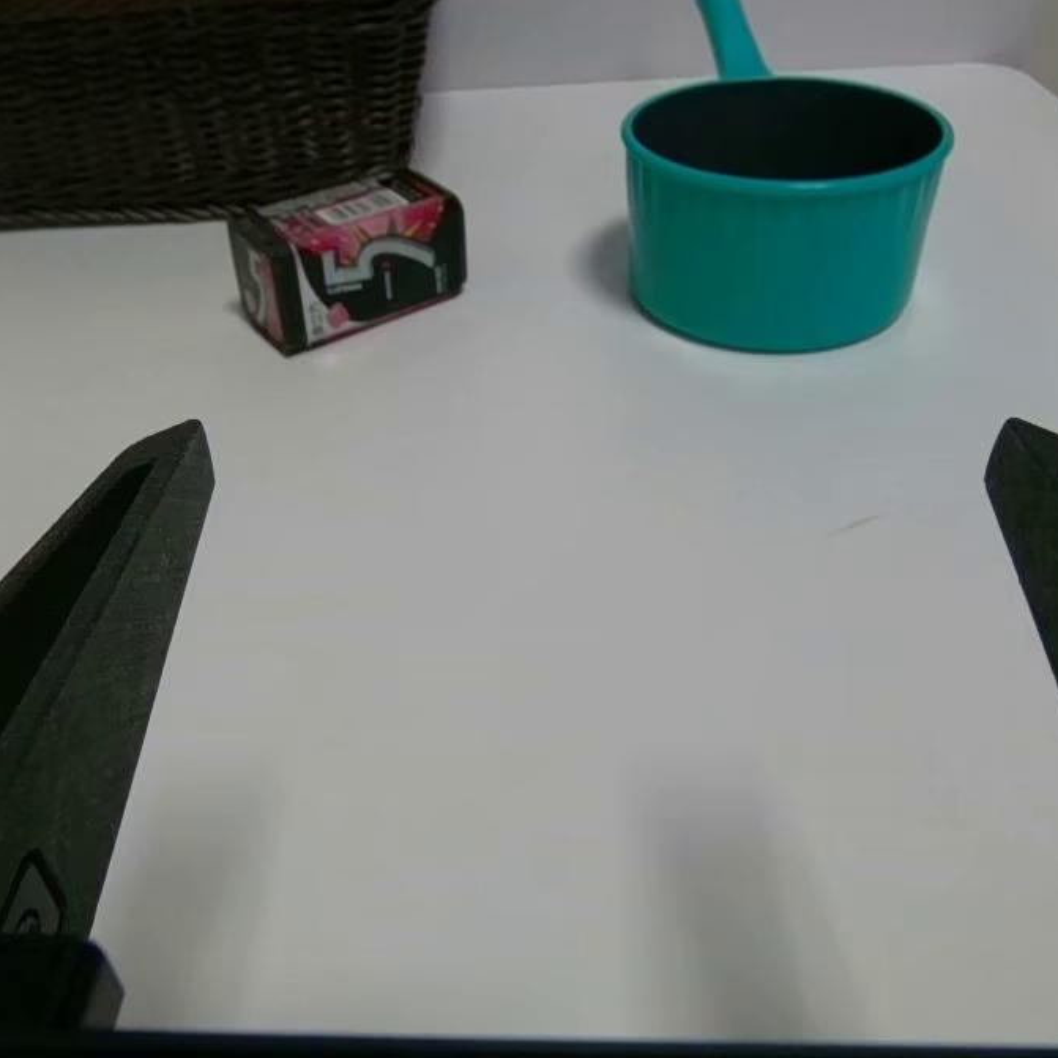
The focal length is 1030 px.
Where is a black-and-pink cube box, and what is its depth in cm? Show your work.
Pixel: (349, 256)
Endpoints: (241, 291), (463, 226)
Size in pixels = √((463 - 241)² + (291 - 226)²) = 231 px
Real size ≈ 8.4 cm
Depth = focal length · real size / size in pixels = 1030 · 8.4 / 231 = 37.5 cm
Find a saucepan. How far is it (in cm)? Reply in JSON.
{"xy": [797, 204], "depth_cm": 32.6}
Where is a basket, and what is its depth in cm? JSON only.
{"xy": [160, 70], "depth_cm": 43.0}
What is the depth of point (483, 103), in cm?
59.1
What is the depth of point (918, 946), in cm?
19.7
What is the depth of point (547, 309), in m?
0.398
